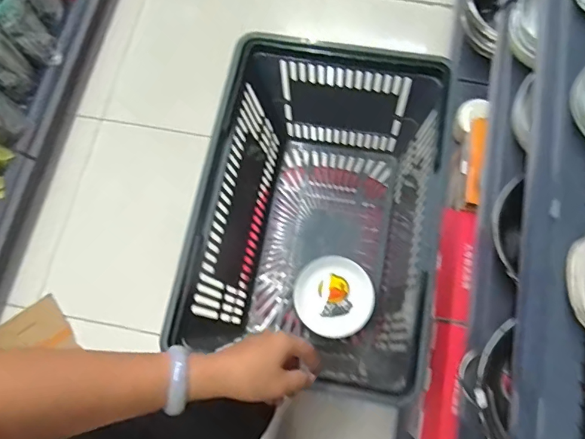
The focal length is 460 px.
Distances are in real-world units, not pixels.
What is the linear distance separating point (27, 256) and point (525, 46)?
4.422ft

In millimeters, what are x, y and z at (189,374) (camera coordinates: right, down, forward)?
(-87, 132, 398)

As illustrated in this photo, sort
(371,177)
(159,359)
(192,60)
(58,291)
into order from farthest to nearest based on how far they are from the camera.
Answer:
(192,60) → (58,291) → (371,177) → (159,359)

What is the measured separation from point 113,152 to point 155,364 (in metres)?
1.212

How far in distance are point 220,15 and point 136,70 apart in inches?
12.65

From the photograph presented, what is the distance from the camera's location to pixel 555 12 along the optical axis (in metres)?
0.679

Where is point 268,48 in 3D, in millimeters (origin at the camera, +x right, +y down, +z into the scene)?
(-35, -251, 680)

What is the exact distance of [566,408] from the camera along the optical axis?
52.2cm

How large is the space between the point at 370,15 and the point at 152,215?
94.2 centimetres

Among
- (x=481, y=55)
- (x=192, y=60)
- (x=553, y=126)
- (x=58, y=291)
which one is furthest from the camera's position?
(x=192, y=60)

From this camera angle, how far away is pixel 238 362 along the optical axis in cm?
42.4

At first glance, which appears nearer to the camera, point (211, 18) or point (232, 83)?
point (232, 83)

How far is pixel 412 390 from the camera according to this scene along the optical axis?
1.771 feet

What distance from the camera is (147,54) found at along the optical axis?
1.502 meters

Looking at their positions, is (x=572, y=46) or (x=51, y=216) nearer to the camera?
(x=572, y=46)

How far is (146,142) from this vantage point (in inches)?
60.13

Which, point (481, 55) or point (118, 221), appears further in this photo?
point (118, 221)

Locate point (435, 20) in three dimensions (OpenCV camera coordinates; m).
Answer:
(0.445, -0.618, 1.408)

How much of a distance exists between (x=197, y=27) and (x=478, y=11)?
0.854 meters

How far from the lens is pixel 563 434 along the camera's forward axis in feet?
1.689

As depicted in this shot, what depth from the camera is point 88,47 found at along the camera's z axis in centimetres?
142.8

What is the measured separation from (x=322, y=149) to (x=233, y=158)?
9.47 inches

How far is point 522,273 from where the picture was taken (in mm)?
597
